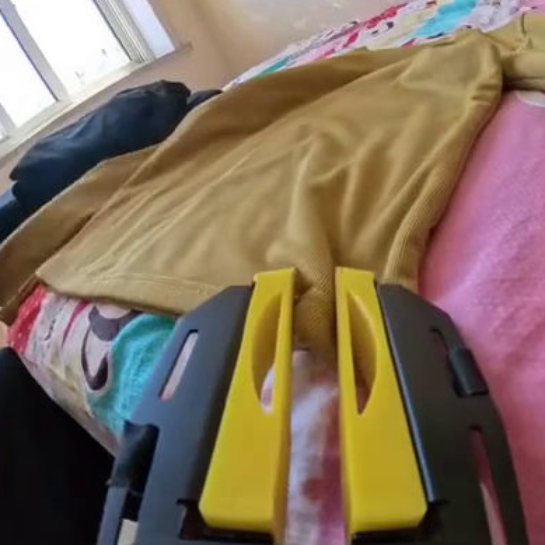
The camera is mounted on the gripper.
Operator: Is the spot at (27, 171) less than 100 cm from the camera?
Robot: yep
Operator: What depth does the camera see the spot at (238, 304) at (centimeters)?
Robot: It's about 10.5 cm away.
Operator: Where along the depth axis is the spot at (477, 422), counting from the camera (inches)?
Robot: It's about 2.7 in away.
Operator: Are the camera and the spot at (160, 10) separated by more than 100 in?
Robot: nope
